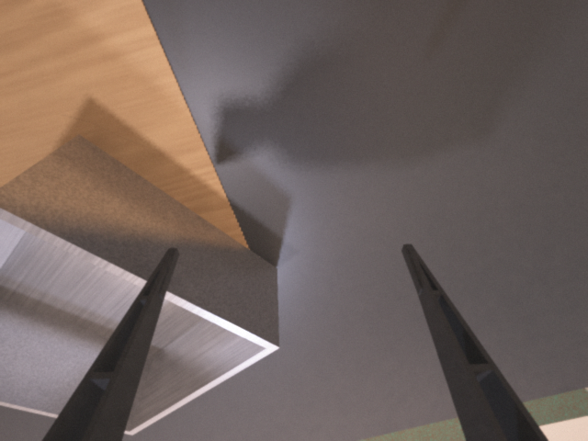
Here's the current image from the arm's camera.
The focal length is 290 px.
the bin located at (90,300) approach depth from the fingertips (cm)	4.1
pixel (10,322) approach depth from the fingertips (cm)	2.4
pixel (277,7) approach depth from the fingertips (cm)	7.4
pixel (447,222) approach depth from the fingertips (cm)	6.5
